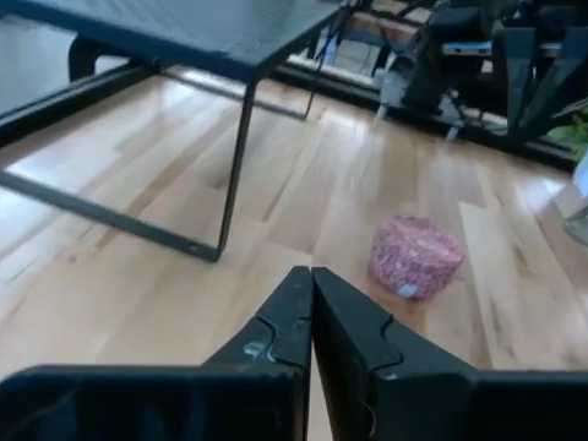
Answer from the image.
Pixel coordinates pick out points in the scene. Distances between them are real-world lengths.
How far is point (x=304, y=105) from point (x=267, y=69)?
35.8 centimetres
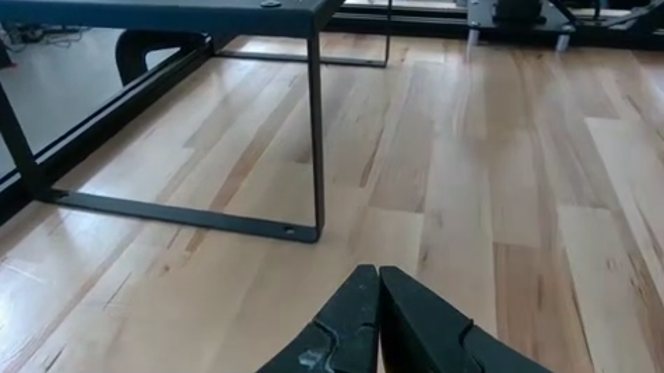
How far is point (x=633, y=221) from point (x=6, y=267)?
40.1 centimetres
